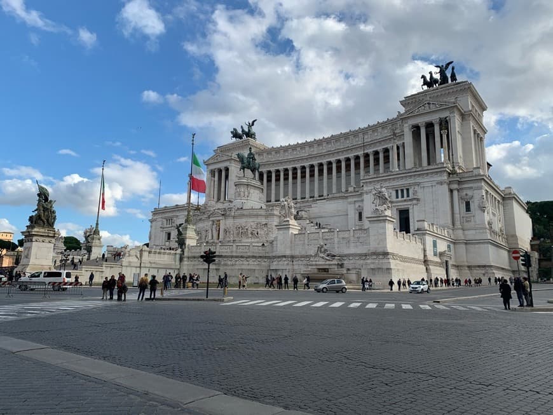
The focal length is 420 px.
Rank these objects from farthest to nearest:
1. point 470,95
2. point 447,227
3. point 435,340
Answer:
point 470,95 > point 447,227 > point 435,340

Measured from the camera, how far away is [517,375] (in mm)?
6941

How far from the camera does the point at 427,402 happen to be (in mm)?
5512

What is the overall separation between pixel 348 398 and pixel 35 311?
51.8 feet

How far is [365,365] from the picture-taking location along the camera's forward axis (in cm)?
757

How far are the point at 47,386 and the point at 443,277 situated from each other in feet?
173

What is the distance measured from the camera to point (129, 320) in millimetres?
14102

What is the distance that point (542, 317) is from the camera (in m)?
16.4

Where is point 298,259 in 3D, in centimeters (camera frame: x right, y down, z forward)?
(243, 578, 4606)

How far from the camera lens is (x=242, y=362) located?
25.4 ft

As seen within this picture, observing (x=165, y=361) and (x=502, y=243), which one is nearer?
(x=165, y=361)

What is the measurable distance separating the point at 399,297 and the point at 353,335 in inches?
741

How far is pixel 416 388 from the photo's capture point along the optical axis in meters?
6.13

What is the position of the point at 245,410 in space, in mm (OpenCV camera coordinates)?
(-375, 2473, 5047)

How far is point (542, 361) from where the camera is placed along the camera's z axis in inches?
315

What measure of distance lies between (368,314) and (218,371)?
34.2 ft

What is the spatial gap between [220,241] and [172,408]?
55222 mm

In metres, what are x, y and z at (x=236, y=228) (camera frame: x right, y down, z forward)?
(-6.08, 3.21, 63.50)

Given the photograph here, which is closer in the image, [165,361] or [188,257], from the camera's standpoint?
[165,361]

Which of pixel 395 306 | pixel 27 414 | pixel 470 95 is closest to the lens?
pixel 27 414

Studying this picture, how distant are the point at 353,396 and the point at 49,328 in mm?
9773

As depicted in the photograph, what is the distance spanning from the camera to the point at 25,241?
38.2m

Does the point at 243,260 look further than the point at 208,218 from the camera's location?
No
